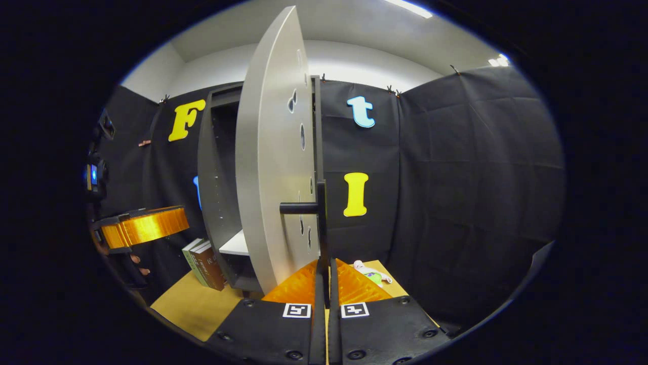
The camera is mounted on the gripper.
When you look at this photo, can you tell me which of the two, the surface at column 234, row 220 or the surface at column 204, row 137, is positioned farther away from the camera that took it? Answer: The surface at column 234, row 220.
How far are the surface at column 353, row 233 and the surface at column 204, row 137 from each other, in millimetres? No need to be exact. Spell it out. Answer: Nine hundred ninety-eight millimetres.
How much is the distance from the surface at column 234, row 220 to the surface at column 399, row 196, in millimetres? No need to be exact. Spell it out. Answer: Nine hundred ninety-eight millimetres.
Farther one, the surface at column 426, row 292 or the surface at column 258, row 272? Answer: The surface at column 426, row 292.
